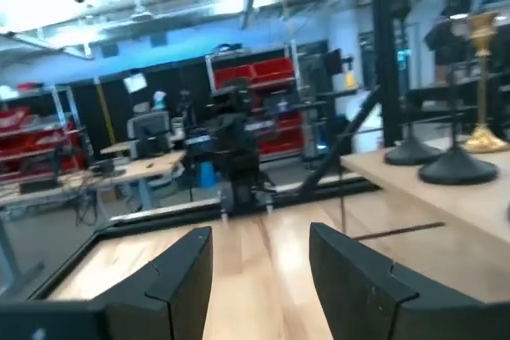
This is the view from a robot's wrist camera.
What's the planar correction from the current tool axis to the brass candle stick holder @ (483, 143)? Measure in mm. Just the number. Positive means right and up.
303, -35

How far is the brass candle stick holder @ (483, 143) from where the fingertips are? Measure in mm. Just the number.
428

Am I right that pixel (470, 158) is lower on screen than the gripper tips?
no

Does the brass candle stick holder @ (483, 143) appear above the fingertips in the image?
yes

